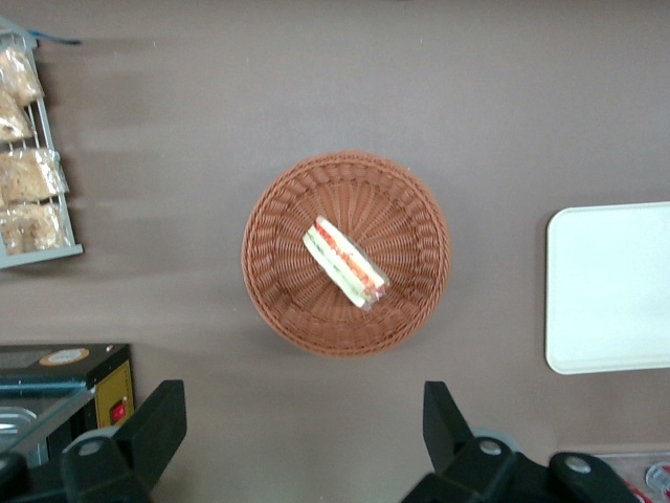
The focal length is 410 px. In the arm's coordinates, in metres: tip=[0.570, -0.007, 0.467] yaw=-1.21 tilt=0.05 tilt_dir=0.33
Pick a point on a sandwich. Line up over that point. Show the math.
Sandwich: pixel (345, 261)
Going straight down, the gripper lands at: (326, 263)
Gap right in the image ≈ 0.025 m
Gap up in the image ≈ 0.004 m
Image right, in the arm's axes = (cos(yaw), sin(yaw)) = (cos(-1.21), sin(-1.21)) = (0.353, -0.936)
Image up, in the arm's axes = (-sin(yaw), cos(yaw)) = (0.936, 0.353)
Move = gap right × image right + gap up × image up = 0.025 × (0.353, -0.936) + 0.004 × (0.936, 0.353) = (0.013, -0.022) m
New position = tip + move = (0.570, -0.007) + (0.013, -0.022) = (0.583, -0.029) m
Distance to move = √(0.013² + (-0.022)²) = 0.026 m
Lined up to begin with (within 0.02 m)? 0.026 ≥ 0.02, so no
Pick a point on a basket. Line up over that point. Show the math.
Basket: pixel (274, 303)
Going straight down, the gripper lands at: (326, 263)
Gap right in the image ≈ -0.079 m
Gap up in the image ≈ -0.065 m
Image right, in the arm's axes = (cos(yaw), sin(yaw)) = (cos(-1.21), sin(-1.21)) = (0.353, -0.936)
Image up, in the arm's axes = (-sin(yaw), cos(yaw)) = (0.936, 0.353)
Move = gap right × image right + gap up × image up = -0.079 × (0.353, -0.936) + (-0.065) × (0.936, 0.353) = (-0.089, 0.051) m
New position = tip + move = (0.570, -0.007) + (-0.089, 0.051) = (0.481, 0.044) m
Distance to move = √((-0.089)² + 0.051²) = 0.103 m
Lined up to begin with (within 0.02 m)? 0.103 ≥ 0.02, so no
